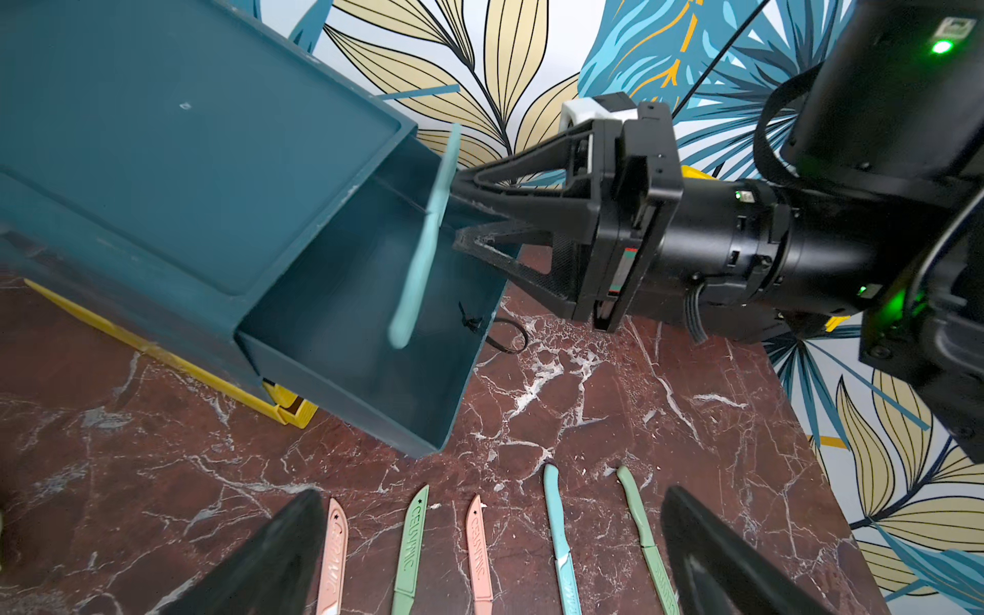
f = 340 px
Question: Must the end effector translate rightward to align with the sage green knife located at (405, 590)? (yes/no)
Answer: no

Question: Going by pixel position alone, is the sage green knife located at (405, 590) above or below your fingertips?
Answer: below

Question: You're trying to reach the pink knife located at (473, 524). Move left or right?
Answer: left

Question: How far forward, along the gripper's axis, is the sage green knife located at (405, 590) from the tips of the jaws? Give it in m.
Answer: 0.108 m

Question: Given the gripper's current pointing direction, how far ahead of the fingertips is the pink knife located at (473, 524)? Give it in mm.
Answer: 162 mm

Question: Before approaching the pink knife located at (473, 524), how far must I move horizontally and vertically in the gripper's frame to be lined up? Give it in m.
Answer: 0.018 m to the left, 0.263 m down

